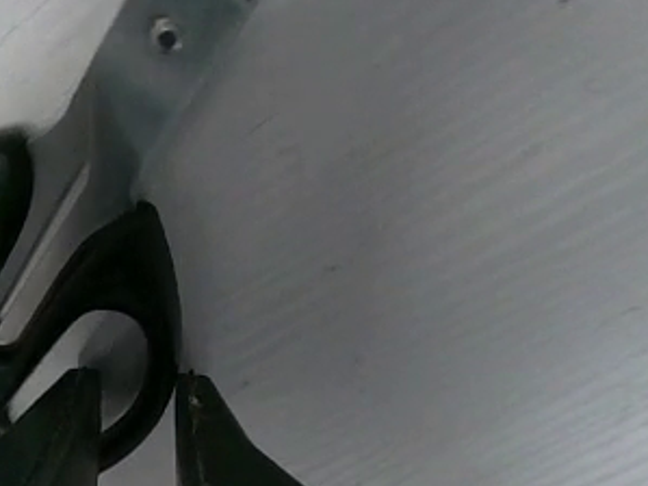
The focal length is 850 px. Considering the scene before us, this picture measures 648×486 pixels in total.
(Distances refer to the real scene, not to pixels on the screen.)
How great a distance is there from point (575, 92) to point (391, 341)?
48 mm

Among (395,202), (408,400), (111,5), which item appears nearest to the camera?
(111,5)

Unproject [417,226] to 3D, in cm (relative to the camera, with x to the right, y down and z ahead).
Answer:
(1.4, -0.2, 13.5)

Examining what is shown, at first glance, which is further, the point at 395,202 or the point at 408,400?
the point at 408,400

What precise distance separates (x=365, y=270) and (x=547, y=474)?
0.060 metres

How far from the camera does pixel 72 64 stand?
0.115 m

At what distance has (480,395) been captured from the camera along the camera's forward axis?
155 mm

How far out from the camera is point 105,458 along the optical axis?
0.151 metres

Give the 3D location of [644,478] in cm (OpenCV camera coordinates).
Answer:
(5.9, 4.5, 17.0)

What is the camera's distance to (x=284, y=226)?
5.22 inches

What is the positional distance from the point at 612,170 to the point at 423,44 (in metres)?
0.035

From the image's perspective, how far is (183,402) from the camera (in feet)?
0.412

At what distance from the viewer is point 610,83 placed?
12.5cm

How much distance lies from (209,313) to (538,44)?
2.48 inches

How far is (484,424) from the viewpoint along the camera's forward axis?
0.522 feet

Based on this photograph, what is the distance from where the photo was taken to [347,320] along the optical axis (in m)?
0.143

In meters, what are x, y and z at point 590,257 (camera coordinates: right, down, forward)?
(0.040, 0.002, 0.141)

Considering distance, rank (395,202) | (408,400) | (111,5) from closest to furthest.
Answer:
(111,5) → (395,202) → (408,400)

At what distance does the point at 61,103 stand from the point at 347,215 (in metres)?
0.046

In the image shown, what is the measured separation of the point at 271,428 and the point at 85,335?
0.039m

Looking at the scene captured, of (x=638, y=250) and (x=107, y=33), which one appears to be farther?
(x=638, y=250)

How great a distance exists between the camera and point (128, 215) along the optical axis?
124mm
